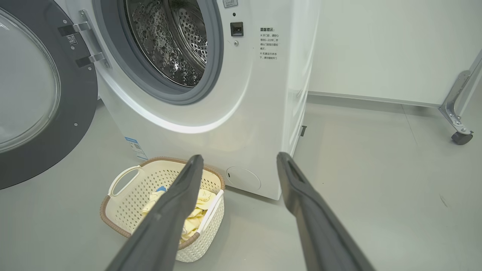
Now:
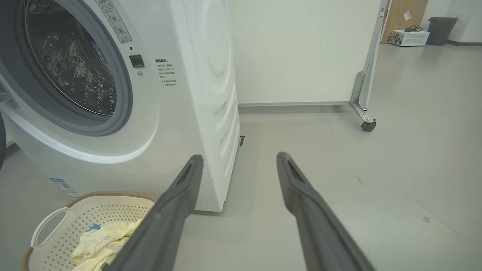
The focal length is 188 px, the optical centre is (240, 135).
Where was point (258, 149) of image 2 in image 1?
[321, 143]
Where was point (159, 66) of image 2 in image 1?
[262, 36]
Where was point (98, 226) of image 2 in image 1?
[165, 189]
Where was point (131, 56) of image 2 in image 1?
[232, 23]
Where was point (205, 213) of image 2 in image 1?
[262, 199]
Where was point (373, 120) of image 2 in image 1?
[470, 132]
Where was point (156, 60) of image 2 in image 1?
[261, 28]
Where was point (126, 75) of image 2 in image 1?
[221, 44]
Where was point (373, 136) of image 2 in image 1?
[466, 151]
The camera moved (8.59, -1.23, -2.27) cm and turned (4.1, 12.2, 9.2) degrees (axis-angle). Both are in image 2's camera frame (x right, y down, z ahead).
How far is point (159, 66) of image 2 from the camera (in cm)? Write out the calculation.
Same point in image 1: (262, 36)
Lens distortion: small
With the camera's turn undone = (262, 36) rotated by (-4.1, -12.2, -9.2) degrees = (207, 53)
Parallax in x = 207 - 159 = 48 px
Pixels from centre = 207 - 240 = -33 px
Depth = (focal length * move right - pixels from centre * move ahead) / parallax = (188 * 8.59 - (-33) * (-2.27)) / 48 = (1614.92 - 74.91) / 48 = 1540.01 / 48 = 32.1 cm
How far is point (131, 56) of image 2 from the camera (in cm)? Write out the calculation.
Same point in image 1: (232, 23)
Lens distortion: small
With the camera's turn undone = (232, 23) rotated by (-4.1, -12.2, -9.2) degrees = (175, 42)
Parallax in x = 175 - 131 = 44 px
Pixels from centre = 175 - 240 = -65 px
Depth = (focal length * move right - pixels from centre * move ahead) / parallax = (188 * 8.59 - (-65) * (-2.27)) / 44 = (1614.92 - 147.55) / 44 = 1467.37 / 44 = 33.3 cm
